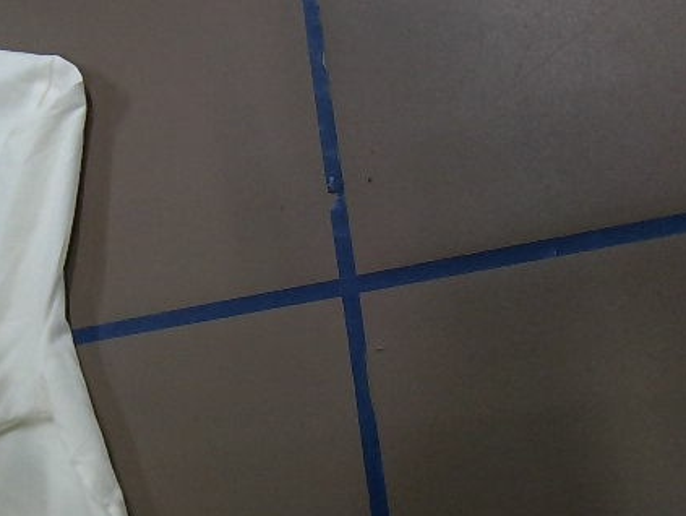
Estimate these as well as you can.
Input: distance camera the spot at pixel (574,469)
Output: 37.2cm
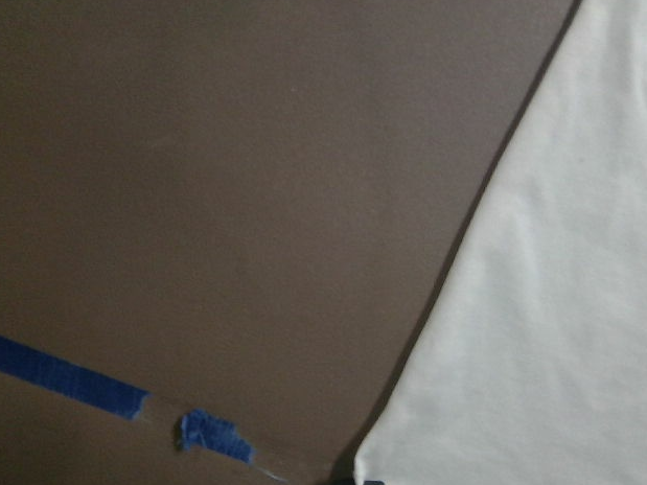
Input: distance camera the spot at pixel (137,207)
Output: 14.8cm
